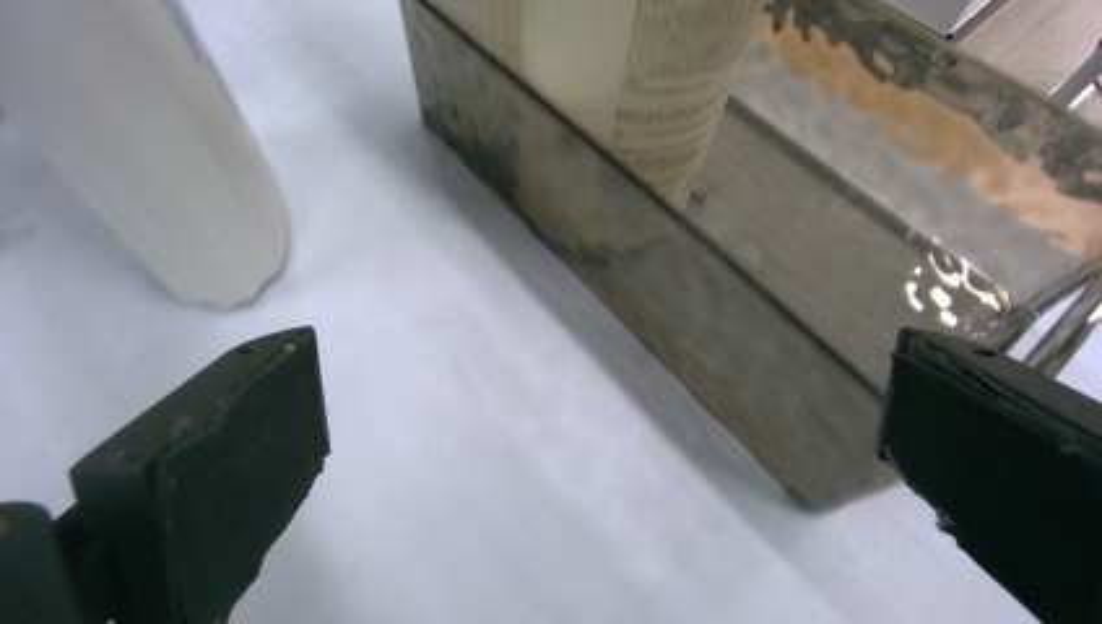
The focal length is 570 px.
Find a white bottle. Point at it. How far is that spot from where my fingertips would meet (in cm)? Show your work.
Where the fingertips would meet: at (594, 344), depth ≈ 11.2 cm
White bottle: at (113, 89), depth ≈ 15.6 cm
Ahead = object depth - fingertip depth = 15.6 - 11.2 = 4.4 cm
Right of the fingertips ≈ -13.0 cm
Down from the fingertips ≈ -6.8 cm
Total distance = √(ahead² + right² + down²) = √(4.4² + (-13.0)² + (-6.8)²) = 15.3 cm
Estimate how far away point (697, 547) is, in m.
0.193
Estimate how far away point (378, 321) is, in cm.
23.0
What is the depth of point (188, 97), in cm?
17.3
